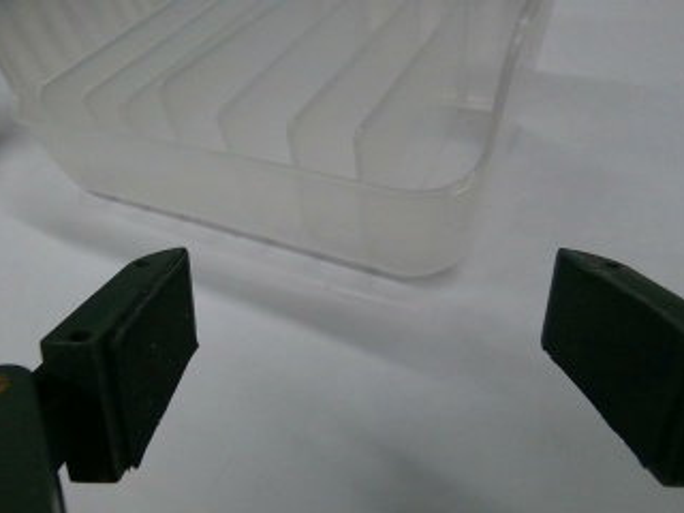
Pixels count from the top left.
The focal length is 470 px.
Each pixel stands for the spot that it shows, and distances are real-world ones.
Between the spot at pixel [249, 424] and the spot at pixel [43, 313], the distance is 11 centimeters.
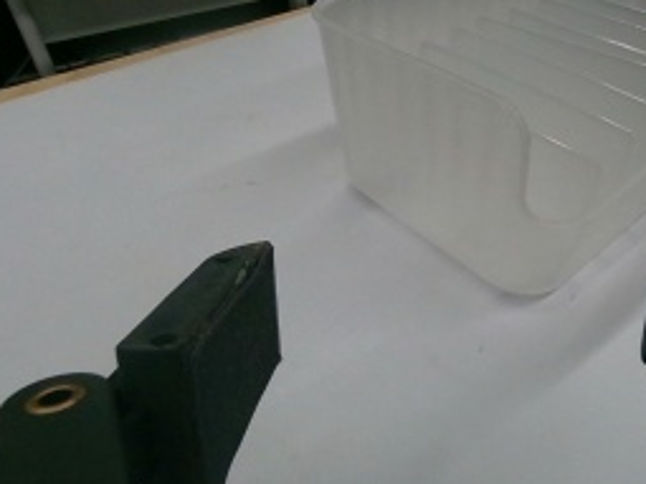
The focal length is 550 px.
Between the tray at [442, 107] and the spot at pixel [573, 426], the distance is 12 centimeters.
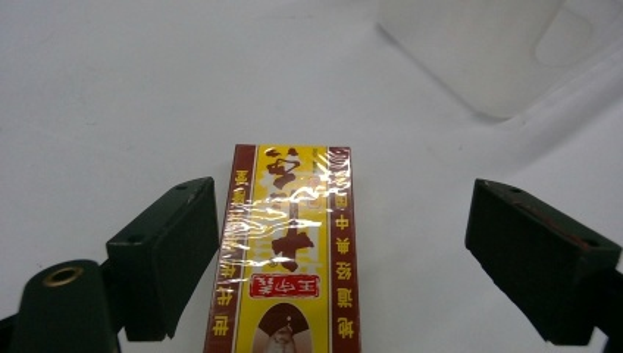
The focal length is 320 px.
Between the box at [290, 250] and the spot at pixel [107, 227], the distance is 10 centimeters.
